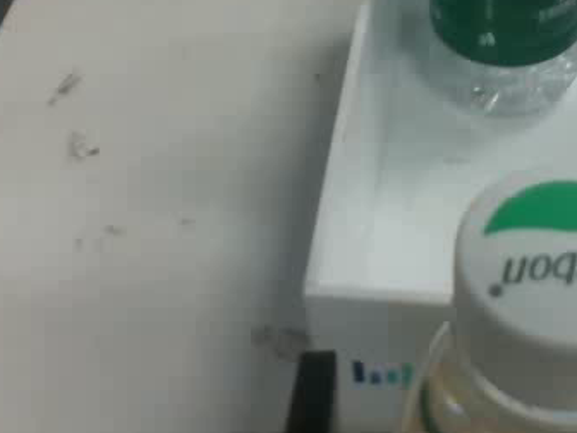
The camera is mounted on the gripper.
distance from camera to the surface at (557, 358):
0.131 meters
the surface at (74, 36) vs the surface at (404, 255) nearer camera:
The surface at (404, 255)
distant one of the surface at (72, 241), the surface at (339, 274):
The surface at (72, 241)
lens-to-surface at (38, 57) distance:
0.461 meters
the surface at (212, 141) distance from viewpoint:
0.419 meters
